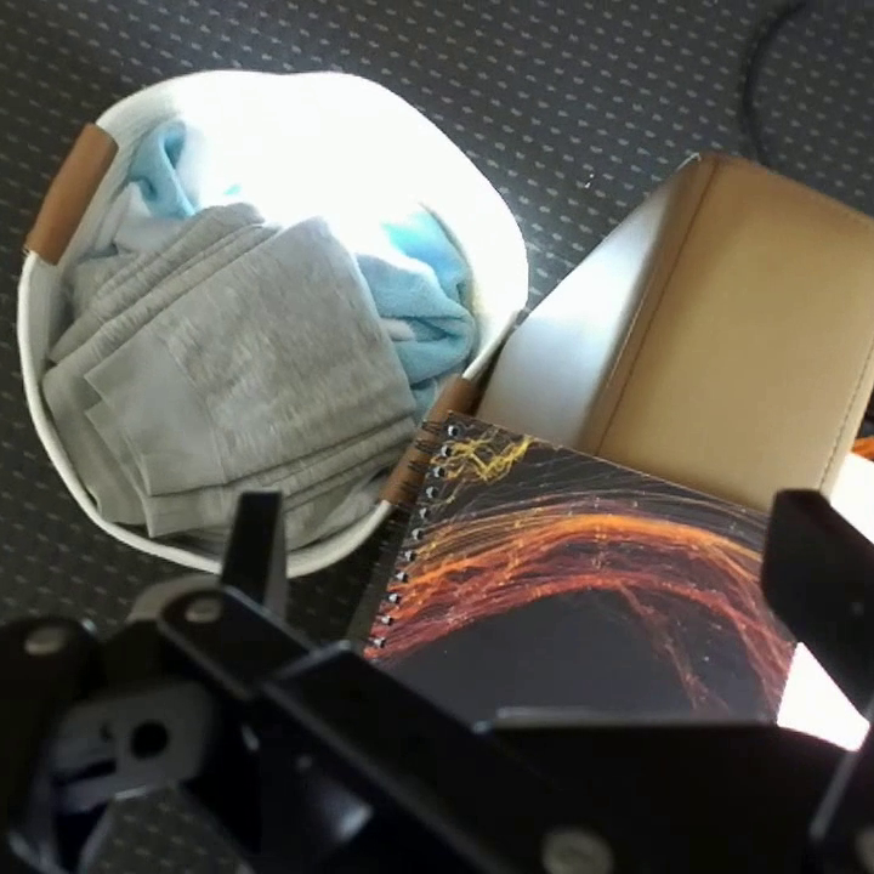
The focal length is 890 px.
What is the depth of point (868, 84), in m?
1.149
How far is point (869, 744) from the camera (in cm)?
8.5
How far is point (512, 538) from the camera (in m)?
0.333
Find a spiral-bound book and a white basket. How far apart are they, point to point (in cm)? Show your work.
Spiral-bound book: pixel (567, 599), depth ≈ 32.9 cm
White basket: pixel (329, 107), depth ≈ 75.0 cm
Gap across the image ≈ 35.4 cm
Depth gap = 75.0 − 32.9 = 42.1 cm
Straight-line distance = √(gap across the image² + depth gap²) = √(35.4² + 42.1²) = 55.0 cm
